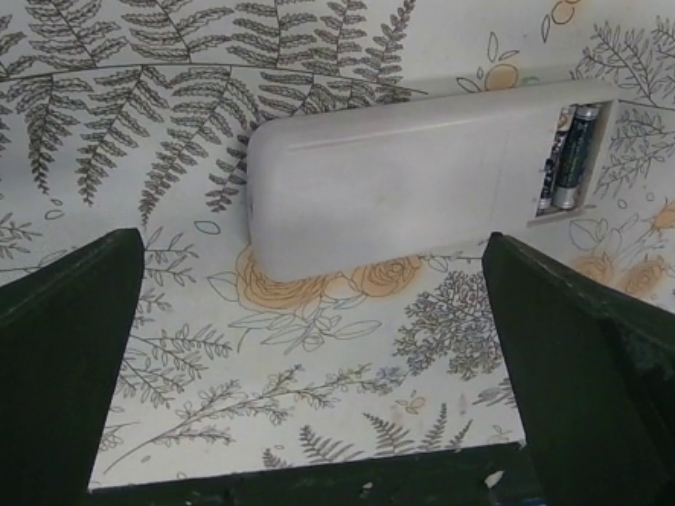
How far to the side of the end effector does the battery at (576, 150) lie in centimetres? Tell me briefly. About 9.3 centimeters to the right, I think.
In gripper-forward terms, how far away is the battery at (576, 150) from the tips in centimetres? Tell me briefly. Close to 6.2 centimeters.
